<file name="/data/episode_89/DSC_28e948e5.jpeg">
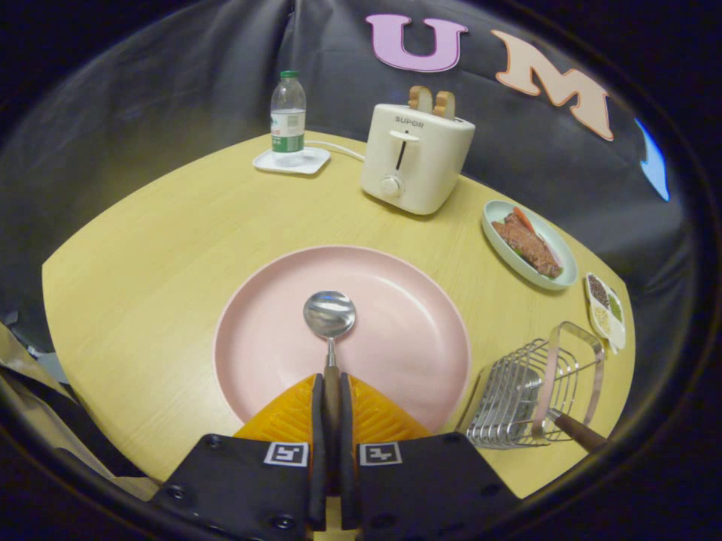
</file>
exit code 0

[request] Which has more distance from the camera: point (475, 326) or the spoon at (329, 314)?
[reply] point (475, 326)
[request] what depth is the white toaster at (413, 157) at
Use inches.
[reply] 11.0
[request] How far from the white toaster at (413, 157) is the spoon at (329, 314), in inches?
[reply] 9.5
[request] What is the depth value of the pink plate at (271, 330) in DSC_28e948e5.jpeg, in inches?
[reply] 7.6
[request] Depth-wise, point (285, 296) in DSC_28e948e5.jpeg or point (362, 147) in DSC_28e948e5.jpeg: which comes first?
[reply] point (285, 296) in DSC_28e948e5.jpeg
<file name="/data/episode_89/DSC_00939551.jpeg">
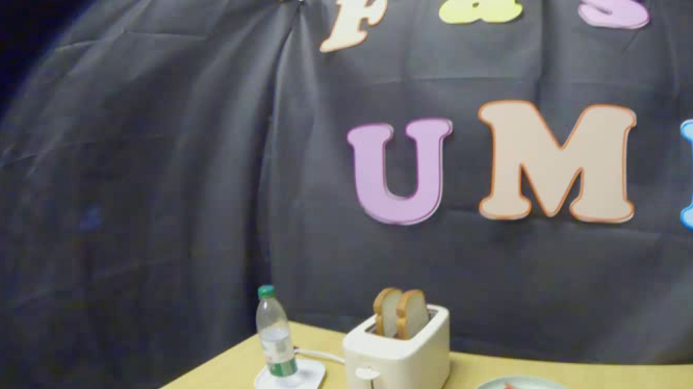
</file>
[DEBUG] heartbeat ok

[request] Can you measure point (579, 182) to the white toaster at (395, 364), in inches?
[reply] 23.0
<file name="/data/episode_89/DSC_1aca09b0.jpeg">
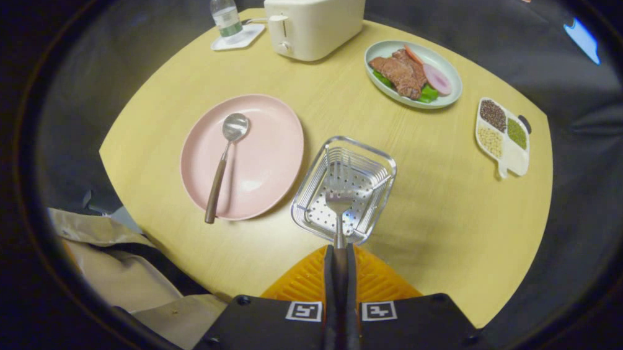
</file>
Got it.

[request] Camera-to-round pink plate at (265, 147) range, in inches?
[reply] 11.8
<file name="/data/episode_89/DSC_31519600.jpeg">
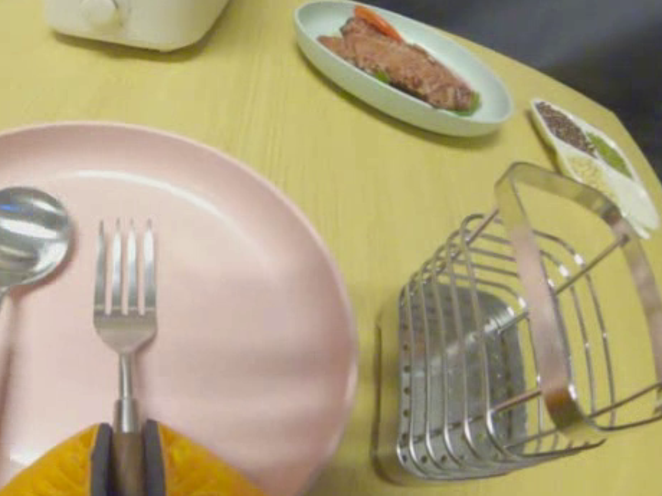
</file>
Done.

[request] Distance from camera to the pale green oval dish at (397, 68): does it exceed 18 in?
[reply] No
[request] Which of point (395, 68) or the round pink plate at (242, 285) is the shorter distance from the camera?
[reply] round pink plate at (242, 285)
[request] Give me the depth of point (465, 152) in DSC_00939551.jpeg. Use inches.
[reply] 31.0
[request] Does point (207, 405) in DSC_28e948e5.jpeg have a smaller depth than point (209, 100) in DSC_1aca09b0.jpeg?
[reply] Yes
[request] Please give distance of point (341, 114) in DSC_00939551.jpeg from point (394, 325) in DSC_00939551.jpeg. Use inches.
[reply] 28.7
